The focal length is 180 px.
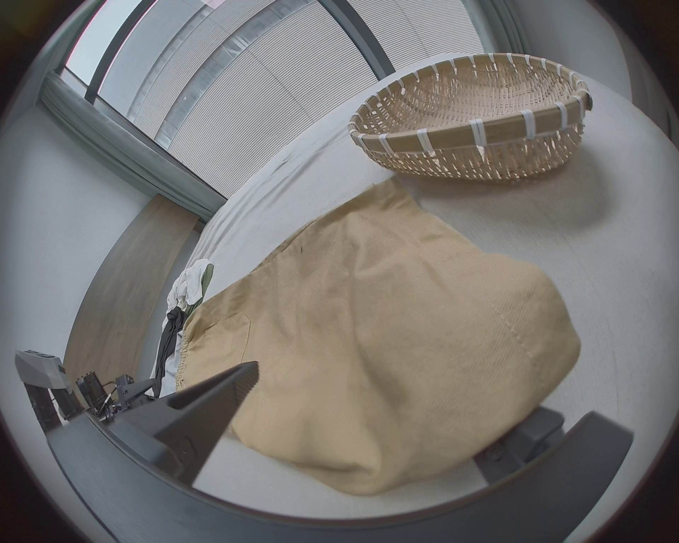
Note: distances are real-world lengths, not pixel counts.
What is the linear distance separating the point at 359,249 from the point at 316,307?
0.200 ft

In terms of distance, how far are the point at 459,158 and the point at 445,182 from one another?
0.057 meters

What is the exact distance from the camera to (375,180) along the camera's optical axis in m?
0.224

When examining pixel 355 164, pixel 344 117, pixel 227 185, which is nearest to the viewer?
pixel 355 164

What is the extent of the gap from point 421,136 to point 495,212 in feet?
0.263

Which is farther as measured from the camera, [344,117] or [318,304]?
[344,117]

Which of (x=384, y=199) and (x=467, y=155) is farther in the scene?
(x=384, y=199)

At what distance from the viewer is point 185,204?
1.039 meters

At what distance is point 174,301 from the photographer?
1.646 ft

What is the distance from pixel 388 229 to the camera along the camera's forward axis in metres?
0.145

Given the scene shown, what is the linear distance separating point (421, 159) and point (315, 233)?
0.424 feet

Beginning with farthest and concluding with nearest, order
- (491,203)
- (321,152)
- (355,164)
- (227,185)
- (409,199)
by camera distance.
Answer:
(227,185), (321,152), (355,164), (409,199), (491,203)

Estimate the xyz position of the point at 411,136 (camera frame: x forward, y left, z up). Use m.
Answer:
(0.098, -0.048, 0.089)

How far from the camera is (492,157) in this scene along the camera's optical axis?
83mm

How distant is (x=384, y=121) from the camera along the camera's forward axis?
0.217 m

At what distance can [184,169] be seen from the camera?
921 mm

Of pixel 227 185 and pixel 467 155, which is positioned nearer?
pixel 467 155

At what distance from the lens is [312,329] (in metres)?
0.150

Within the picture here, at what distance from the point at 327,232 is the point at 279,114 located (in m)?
1.155

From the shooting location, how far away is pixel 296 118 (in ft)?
2.883

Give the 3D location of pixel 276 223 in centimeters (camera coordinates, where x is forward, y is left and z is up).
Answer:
(35.1, 12.5, 9.8)

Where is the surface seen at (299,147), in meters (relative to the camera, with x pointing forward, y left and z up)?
(0.634, 0.158, 0.498)

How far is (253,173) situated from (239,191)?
0.214 m
